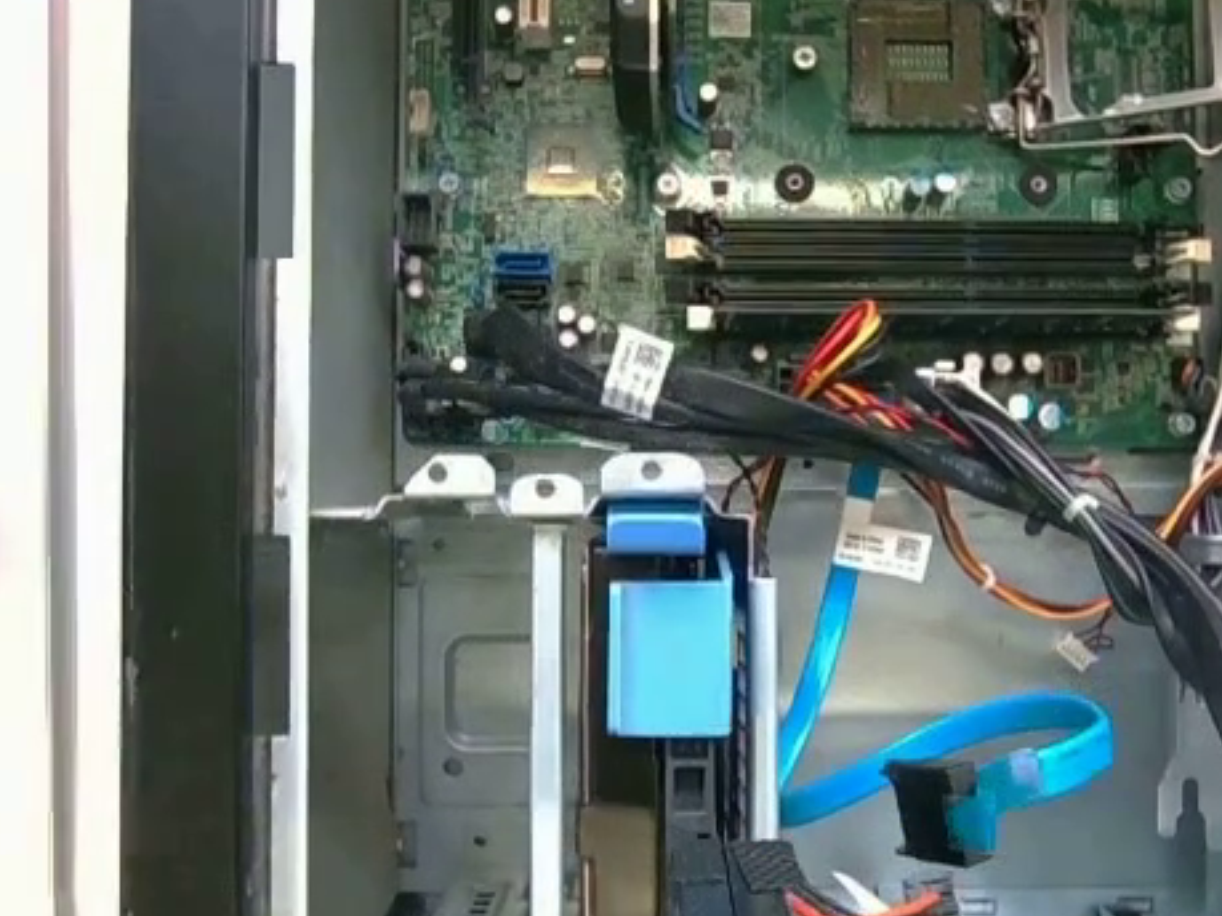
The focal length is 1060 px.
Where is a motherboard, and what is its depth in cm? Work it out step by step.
Pixel: (722, 65)
Endpoints: (403, 141), (1188, 141)
Size in the image = 1188 - 403 = 785 px
Physical size ≈ 23.8 cm
Depth = focal length × physical size / size in the image = 1060 × 23.8 / 785 = 32.1 cm
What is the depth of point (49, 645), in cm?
33.6
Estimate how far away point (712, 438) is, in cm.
25.4
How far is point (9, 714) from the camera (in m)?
0.335
